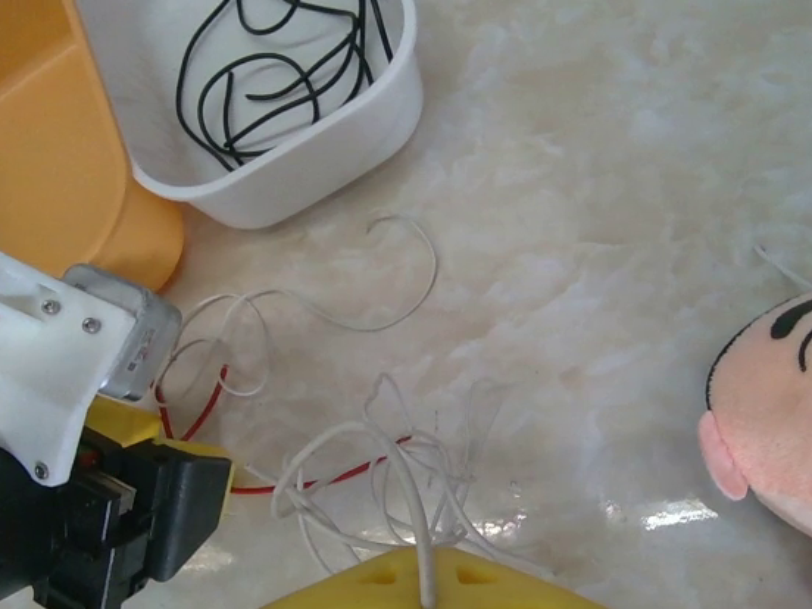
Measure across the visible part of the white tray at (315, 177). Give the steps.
Physical size ≈ 15.8 cm
Opposite edges: (115, 114), (419, 114)
Apparent size = 419 - 115 = 304 px
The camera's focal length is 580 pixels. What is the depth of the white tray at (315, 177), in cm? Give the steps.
Distance from the camera = focal length * physical size / apparent size = 580 * 15.8 / 304 = 30.1 cm
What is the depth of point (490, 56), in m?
0.33
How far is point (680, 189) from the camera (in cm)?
28.2
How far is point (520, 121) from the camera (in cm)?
31.2
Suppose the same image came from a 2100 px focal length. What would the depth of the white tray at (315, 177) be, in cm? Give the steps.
Distance from the camera = focal length * physical size / apparent size = 2100 * 15.8 / 304 = 109.1 cm
